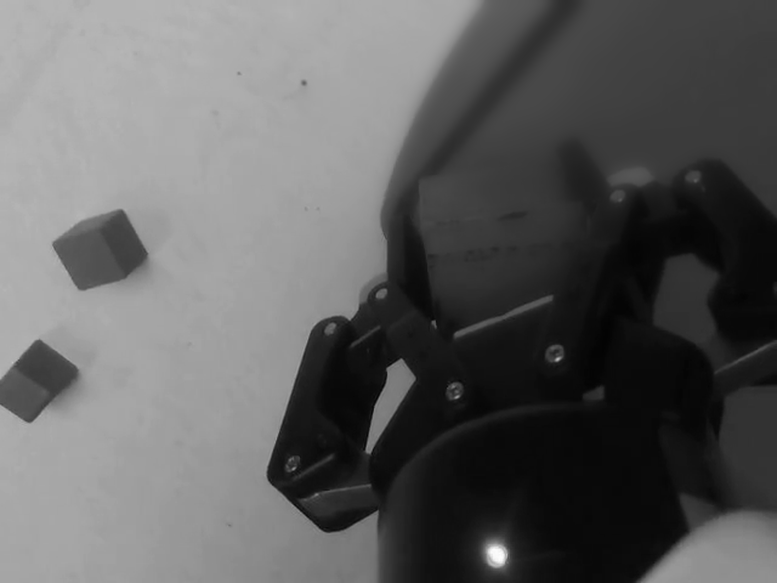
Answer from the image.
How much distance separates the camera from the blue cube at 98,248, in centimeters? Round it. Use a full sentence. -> From where the picture was taken, the blue cube at 98,248 is about 37 cm away.
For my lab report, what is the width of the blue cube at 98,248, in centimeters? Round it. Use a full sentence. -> The true width of the blue cube at 98,248 is 4 cm.
